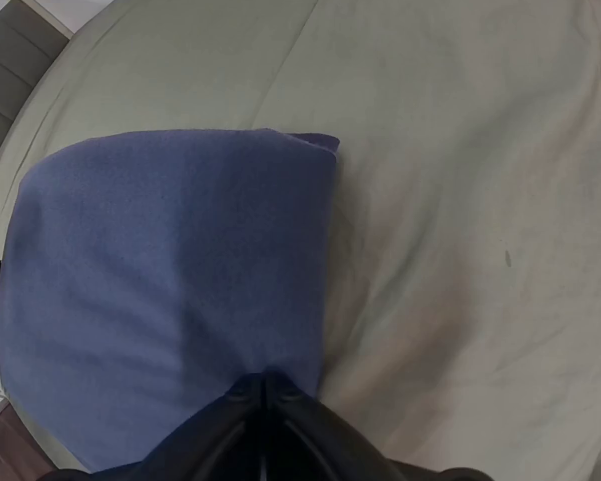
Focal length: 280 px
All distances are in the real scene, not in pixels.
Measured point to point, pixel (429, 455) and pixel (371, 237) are 4in apart.
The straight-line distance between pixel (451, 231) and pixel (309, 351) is 3in.
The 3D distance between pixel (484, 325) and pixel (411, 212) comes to 2in.
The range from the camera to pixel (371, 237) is 4in.
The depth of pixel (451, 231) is 4in.
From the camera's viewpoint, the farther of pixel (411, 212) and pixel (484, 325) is pixel (411, 212).
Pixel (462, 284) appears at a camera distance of 4in.
